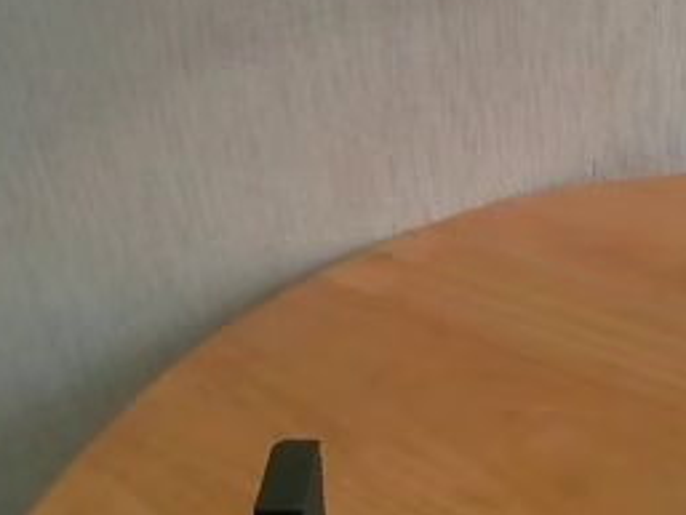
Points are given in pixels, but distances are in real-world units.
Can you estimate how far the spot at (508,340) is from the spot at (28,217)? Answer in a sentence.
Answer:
In the real scene, the spot at (28,217) and the spot at (508,340) are separated by 0.228 m, point to point.
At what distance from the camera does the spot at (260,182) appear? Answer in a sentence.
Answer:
From the viewpoint of this photo, the spot at (260,182) is 0.531 m away.
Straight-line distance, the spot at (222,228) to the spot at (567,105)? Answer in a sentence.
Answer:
The distance from the spot at (222,228) to the spot at (567,105) is 0.198 m.
